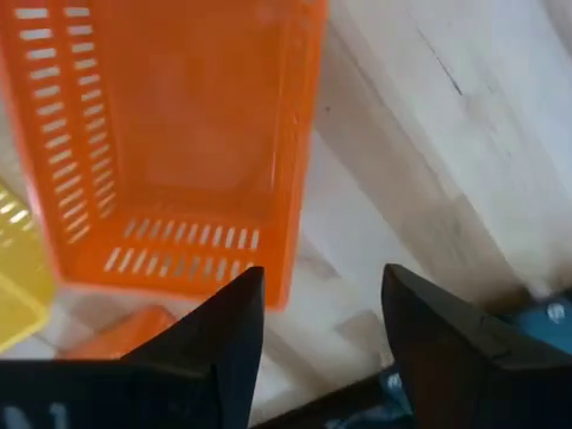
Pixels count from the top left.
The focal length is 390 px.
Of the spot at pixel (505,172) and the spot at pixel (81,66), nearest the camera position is the spot at pixel (81,66).
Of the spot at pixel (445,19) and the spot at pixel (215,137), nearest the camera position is the spot at pixel (445,19).
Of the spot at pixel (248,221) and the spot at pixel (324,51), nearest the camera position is the spot at pixel (324,51).
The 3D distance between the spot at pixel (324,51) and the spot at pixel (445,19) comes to 54 mm.
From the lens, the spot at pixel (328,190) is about 217 mm away.
